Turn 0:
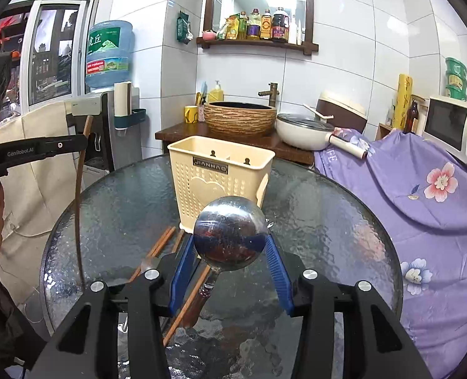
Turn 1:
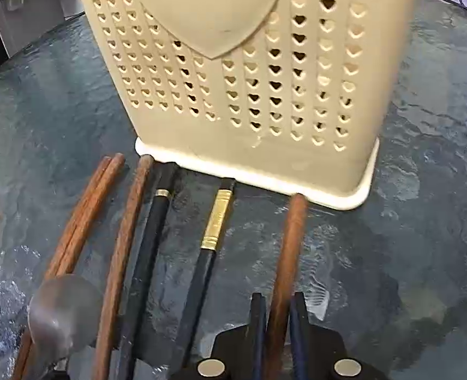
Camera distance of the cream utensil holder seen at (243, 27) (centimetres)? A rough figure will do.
I'd say 10 centimeters.
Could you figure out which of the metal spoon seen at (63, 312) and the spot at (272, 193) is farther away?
I think the spot at (272, 193).
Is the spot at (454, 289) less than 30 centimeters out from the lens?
yes
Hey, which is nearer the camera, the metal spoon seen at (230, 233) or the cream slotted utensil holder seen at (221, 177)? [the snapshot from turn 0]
Looks like the metal spoon.
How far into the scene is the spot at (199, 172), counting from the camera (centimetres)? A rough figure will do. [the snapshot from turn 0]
It's about 26 centimeters away.
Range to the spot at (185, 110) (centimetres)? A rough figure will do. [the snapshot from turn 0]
The camera is 112 centimeters from the spot at (185, 110).
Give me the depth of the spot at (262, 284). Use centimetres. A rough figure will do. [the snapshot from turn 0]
Depth: 25 centimeters.
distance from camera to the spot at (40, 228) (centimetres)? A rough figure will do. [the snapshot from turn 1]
Around 17 centimeters.
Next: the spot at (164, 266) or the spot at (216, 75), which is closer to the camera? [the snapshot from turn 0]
Pretty sure it's the spot at (164, 266).
